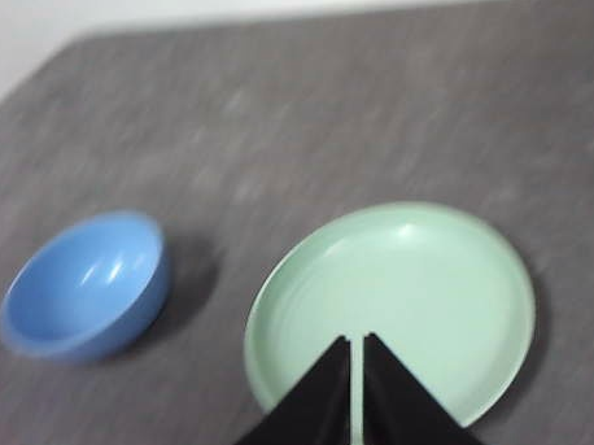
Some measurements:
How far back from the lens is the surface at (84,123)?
79.7 centimeters
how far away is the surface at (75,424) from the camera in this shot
45.9 centimeters
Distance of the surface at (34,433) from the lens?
46.7 centimeters
